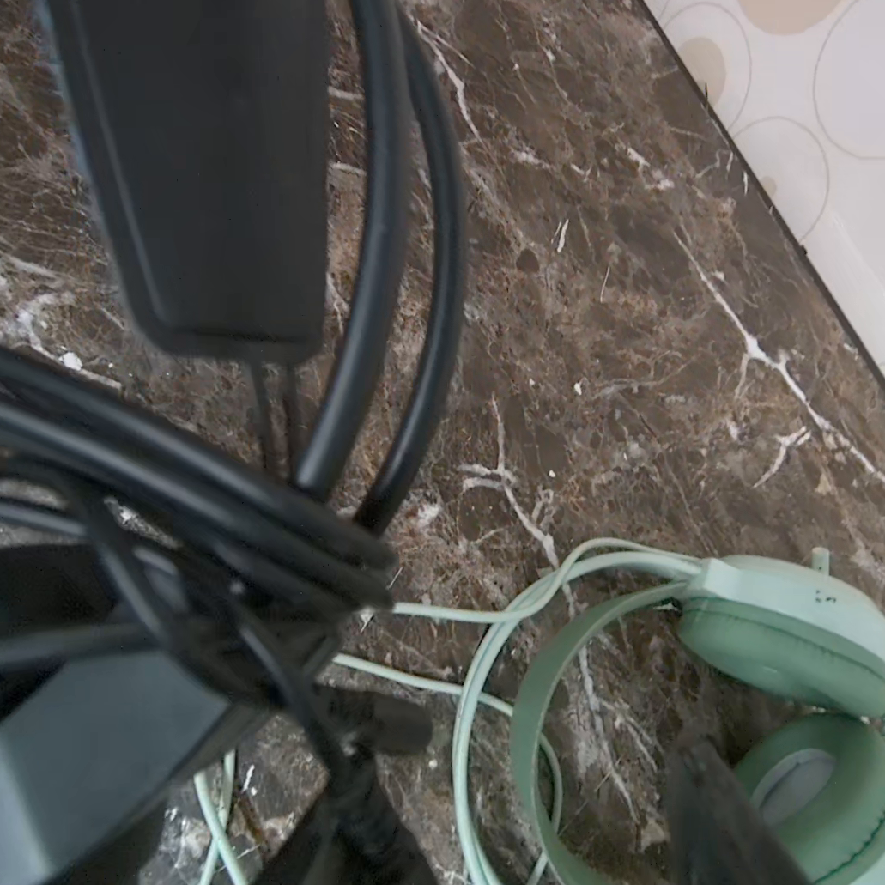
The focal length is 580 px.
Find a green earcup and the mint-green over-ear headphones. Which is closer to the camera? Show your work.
Green earcup: at (835, 834), depth ≈ 24.2 cm
Mint-green over-ear headphones: at (778, 624), depth ≈ 26.7 cm
Depths: 24.2 < 26.7
Closer to the camera: green earcup
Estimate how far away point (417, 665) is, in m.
0.291
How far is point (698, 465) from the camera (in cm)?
37.9
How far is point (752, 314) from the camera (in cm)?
43.2
